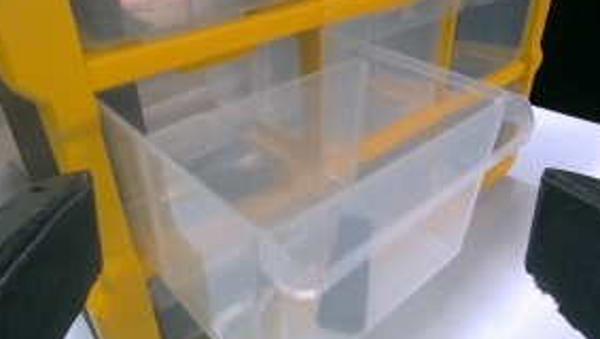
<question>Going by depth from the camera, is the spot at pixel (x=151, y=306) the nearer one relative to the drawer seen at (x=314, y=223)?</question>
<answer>no</answer>
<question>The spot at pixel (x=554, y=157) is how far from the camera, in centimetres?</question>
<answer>50.1 centimetres</answer>
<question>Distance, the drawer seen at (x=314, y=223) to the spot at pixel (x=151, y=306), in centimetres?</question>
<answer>14.1 centimetres</answer>
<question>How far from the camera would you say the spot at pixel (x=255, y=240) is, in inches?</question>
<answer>4.4 inches</answer>
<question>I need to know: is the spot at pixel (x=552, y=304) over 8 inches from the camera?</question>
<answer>yes</answer>
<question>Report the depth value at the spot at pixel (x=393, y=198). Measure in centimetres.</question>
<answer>13.4 centimetres</answer>
